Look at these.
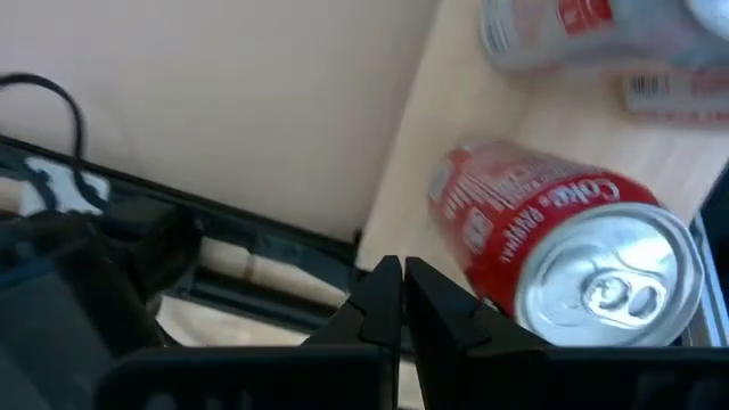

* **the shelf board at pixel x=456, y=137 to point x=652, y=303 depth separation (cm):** 9.8
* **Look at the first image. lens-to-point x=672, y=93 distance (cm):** 17.9
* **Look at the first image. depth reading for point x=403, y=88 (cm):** 26.5
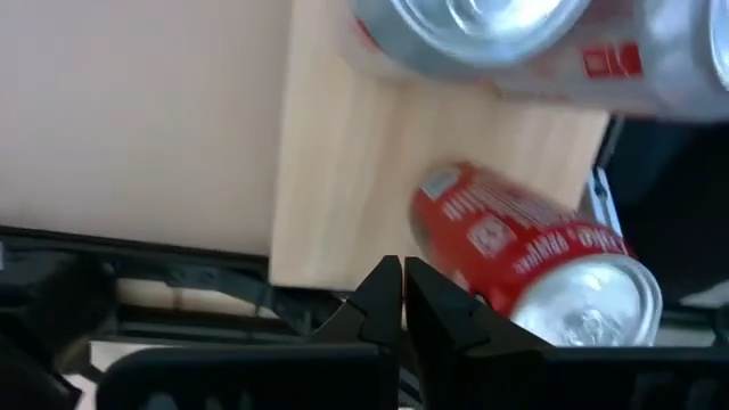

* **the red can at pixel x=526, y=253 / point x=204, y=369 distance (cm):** 13.4
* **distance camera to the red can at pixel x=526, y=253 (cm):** 14.4
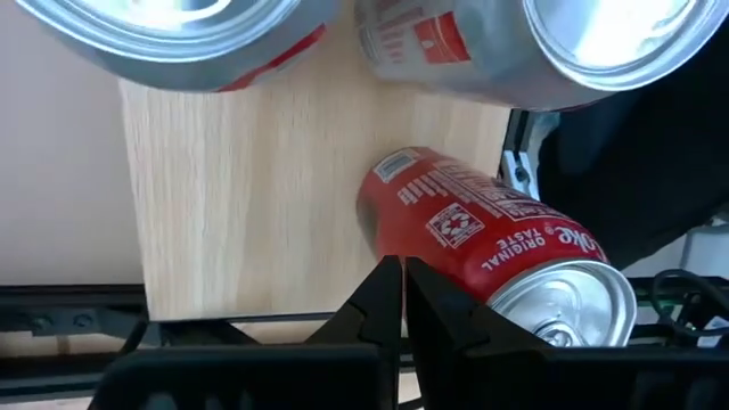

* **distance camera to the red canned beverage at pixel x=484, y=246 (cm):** 11.7
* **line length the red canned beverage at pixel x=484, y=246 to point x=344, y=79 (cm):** 12.1
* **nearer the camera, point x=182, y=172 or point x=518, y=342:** point x=518, y=342
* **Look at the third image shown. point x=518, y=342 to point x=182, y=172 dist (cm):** 18.6
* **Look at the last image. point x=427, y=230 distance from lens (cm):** 13.9
